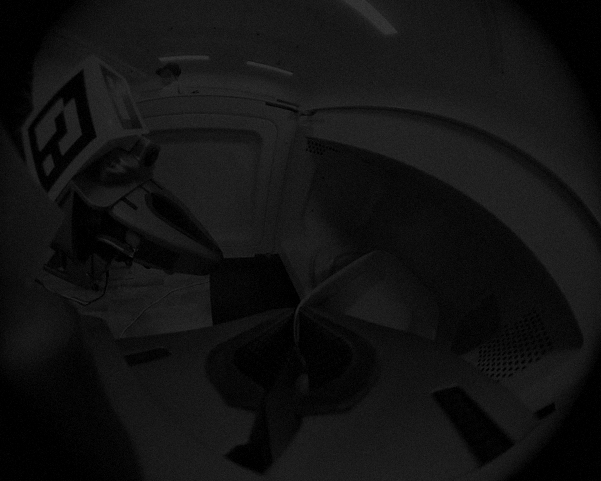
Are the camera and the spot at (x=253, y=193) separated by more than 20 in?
no
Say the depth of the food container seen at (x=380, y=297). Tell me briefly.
6.0 in from the camera.
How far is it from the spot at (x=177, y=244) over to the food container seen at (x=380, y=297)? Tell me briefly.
8.3 in or so.
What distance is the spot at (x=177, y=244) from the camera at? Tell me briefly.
Close to 3.3 in.
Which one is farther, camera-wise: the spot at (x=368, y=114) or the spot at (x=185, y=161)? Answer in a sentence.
The more distant is the spot at (x=185, y=161).
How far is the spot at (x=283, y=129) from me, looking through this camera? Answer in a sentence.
I'd say 5.8 in.
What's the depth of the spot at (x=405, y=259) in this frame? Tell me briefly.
Somewhere near 11.2 in.
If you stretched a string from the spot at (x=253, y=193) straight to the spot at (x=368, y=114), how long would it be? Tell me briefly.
Around 6.7 in.
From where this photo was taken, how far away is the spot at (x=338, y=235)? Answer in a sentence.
It's 12.6 in away.
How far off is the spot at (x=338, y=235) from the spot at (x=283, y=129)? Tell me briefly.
Estimated: 9.5 in.
